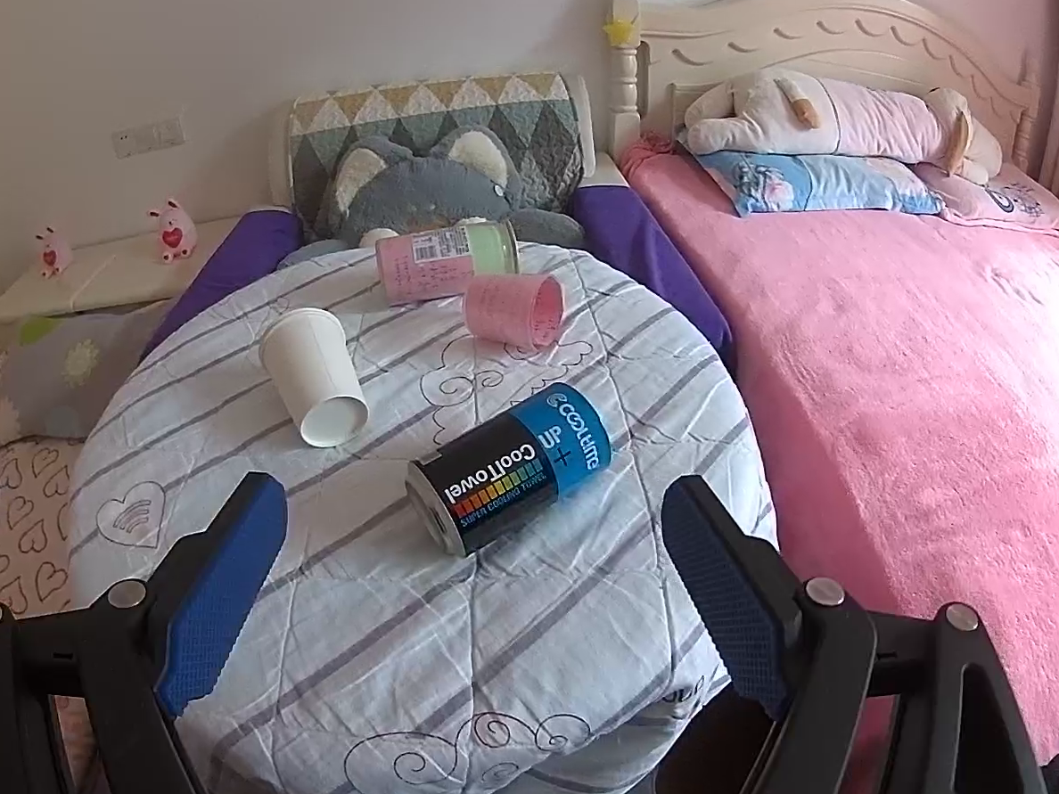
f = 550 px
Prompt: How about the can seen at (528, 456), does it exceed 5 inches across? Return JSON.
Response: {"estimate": false}

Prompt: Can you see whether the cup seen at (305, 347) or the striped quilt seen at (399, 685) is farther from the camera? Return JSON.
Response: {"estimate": "cup"}

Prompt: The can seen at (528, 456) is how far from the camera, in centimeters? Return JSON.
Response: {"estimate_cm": 30.1}

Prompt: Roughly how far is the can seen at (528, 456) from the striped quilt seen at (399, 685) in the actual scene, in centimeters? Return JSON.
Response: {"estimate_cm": 14.5}

